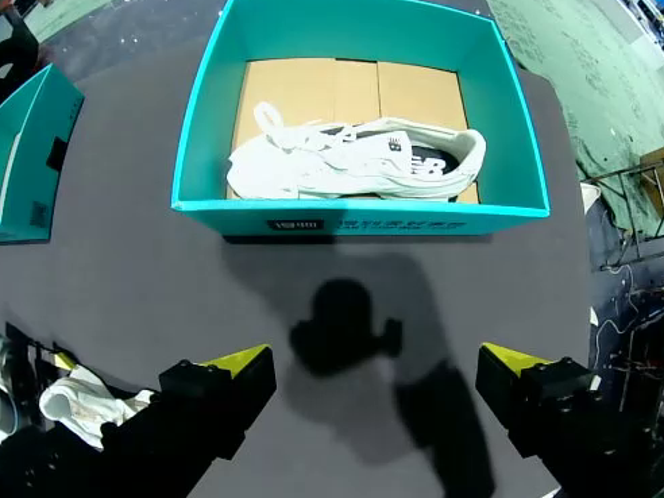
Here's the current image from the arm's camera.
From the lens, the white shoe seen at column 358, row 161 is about 265 mm away.
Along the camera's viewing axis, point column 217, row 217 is 254 mm out.
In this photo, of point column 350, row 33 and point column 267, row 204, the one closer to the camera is point column 267, row 204.
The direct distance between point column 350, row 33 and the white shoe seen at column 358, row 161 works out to 237 mm.
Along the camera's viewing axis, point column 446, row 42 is 326 mm out.
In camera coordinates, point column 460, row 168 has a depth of 264 mm.
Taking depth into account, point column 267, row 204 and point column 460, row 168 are 193 mm apart.
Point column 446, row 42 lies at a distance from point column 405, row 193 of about 275 mm.
